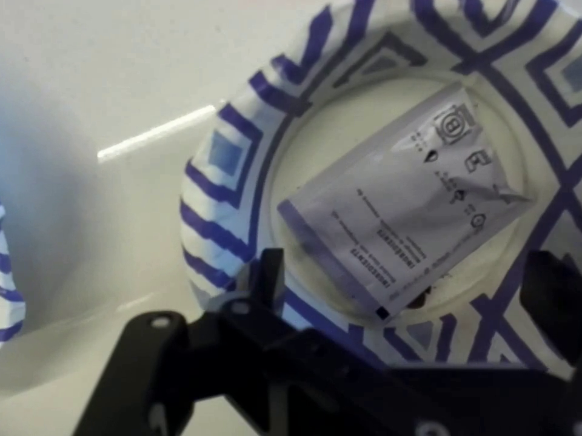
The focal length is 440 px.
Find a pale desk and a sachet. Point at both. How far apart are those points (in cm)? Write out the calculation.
Pale desk: pixel (127, 72), depth ~ 14.6 cm
Sachet: pixel (394, 206), depth ~ 16.4 cm
Difference across the image ~ 10.1 cm
Depth difference = 16.4 - 14.6 = 1.8 cm
Distance = sqrt(difference across the image**2 + depth difference**2) = sqrt(10.1**2 + 1.8**2) = 10.3 cm
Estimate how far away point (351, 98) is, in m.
0.153
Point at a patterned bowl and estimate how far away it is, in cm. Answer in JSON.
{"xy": [218, 152], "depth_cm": 12.3}
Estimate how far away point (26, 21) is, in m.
0.138
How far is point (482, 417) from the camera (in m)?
0.082
